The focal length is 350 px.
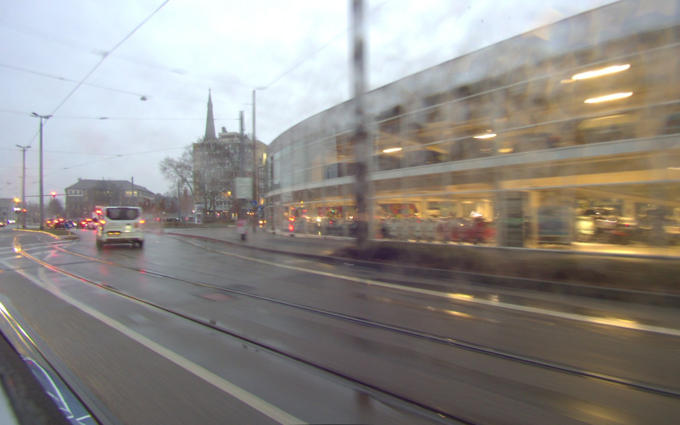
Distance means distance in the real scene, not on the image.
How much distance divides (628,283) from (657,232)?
4734 mm

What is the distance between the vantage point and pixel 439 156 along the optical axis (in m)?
14.0

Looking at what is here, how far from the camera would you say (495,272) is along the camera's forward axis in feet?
24.9

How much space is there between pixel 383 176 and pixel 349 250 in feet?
19.5

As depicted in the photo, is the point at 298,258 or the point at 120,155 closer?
the point at 298,258

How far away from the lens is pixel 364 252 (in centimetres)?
1083

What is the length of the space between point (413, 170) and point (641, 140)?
23.8 feet

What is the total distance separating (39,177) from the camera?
44523 mm

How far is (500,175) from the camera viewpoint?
1208cm

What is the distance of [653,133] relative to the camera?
9367mm

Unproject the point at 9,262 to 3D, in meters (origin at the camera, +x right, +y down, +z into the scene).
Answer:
(-11.20, 1.71, 12.18)

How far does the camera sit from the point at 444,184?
15982 millimetres

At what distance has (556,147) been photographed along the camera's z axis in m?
10.9

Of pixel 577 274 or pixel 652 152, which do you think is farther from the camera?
pixel 652 152

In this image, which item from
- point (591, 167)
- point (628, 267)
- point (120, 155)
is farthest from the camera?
point (120, 155)

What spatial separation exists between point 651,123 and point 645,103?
60 cm

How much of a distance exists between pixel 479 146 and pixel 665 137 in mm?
5207

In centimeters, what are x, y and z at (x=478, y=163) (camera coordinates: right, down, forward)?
(519, -168, 1274)

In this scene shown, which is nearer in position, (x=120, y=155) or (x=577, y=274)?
(x=577, y=274)

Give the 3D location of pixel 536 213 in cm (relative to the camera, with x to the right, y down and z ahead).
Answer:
(706, 7, 1234)

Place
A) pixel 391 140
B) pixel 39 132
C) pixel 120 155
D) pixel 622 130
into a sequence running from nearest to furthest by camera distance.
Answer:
pixel 622 130
pixel 391 140
pixel 120 155
pixel 39 132

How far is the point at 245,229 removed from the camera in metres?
21.8

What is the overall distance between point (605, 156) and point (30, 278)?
639 inches
